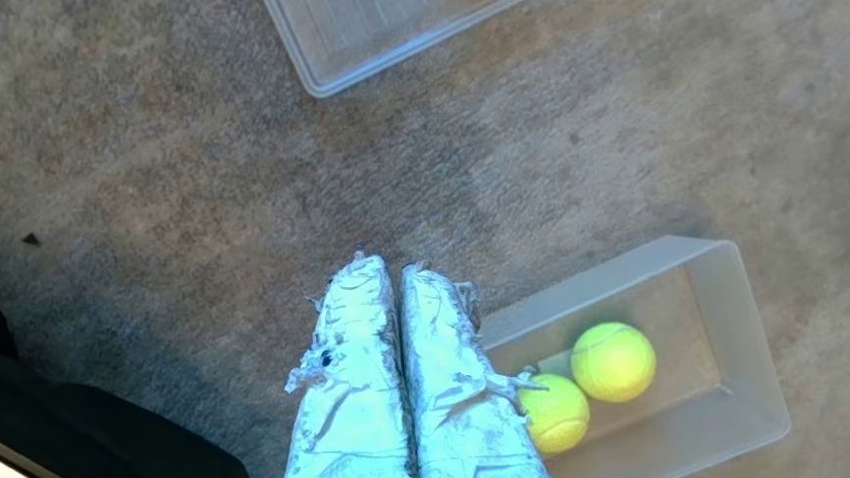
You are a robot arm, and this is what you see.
Input: Should someone behind the camera, looking the same way, grab the tennis ball with their right or left hand to avoid reaching across their body?
Output: right
Input: After the wrist spins the camera 180 degrees about its viewing axis, where does the tennis ball appear, right or left?
Output: left
